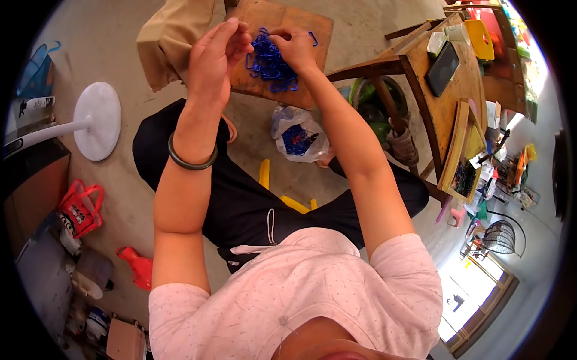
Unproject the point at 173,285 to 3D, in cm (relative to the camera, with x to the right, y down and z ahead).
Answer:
(-14.4, 14.0, 17.2)

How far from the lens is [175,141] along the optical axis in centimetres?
19.8

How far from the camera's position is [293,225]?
409 millimetres

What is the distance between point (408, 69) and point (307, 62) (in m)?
0.234

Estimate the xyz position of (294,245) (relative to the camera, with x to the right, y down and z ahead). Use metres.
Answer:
(0.017, 0.144, 0.364)

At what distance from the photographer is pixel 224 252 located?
0.383m

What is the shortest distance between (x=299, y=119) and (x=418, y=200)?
50.1 cm

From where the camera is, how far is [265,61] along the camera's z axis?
1.275ft

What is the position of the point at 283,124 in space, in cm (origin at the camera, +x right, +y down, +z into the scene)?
(-0.8, -16.1, 56.1)

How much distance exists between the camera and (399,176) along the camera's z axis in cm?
57.5

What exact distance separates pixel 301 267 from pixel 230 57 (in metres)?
0.316

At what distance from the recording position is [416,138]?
1007 millimetres

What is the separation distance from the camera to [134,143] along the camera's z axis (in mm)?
238

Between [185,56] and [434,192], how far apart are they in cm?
77.6

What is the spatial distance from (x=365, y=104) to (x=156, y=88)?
73.6cm

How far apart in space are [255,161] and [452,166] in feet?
2.408

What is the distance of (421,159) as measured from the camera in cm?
104.1

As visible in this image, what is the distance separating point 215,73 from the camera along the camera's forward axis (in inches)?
6.39
